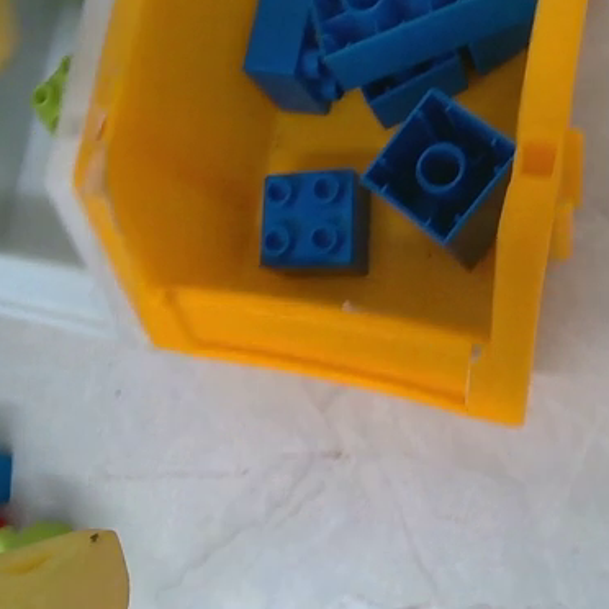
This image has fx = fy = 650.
In this image, is the orange-yellow container at pixel (344, 342) less than 70 millimeters from the tips of the fingers? (yes/no) no
